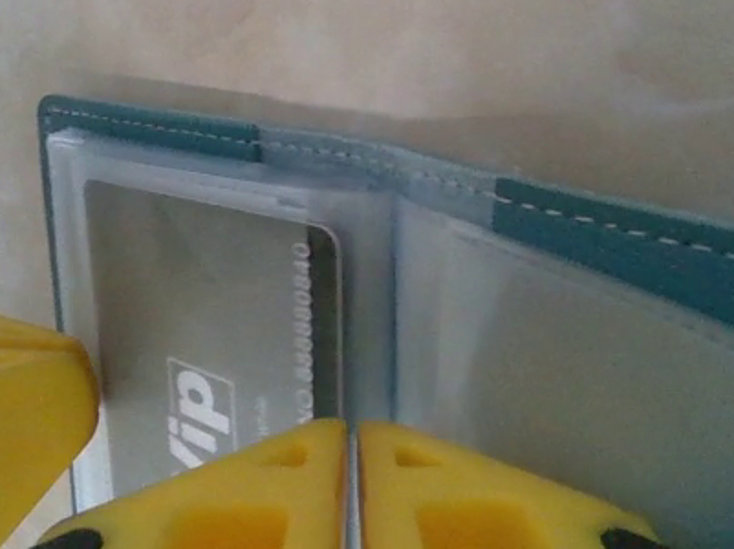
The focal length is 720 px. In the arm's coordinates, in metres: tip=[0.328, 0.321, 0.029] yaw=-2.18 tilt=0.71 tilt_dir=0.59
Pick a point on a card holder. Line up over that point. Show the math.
Card holder: at (729, 381)
Where the gripper would land: (419, 408)
Offset right in the picture ≈ 0.039 m
Offset up in the picture ≈ 0.016 m
Picture right, in the arm's axes = (cos(yaw), sin(yaw)) = (cos(-2.18), sin(-2.18)) = (-0.572, -0.820)
Picture up, in the arm's axes = (-sin(yaw), cos(yaw)) = (0.820, -0.572)
Move = offset right · picture right + offset up · picture up = 0.039 · (-0.572, -0.820) + 0.016 · (0.820, -0.572) = (-0.009, -0.041) m
Target = tip + move = (0.328, 0.321) + (-0.009, -0.041) = (0.319, 0.280) m
Length of the move = √((-0.009)² + (-0.041)²) = 0.042 m
Lined up before moving (within 0.02 m)? 0.042 ≥ 0.02, so no
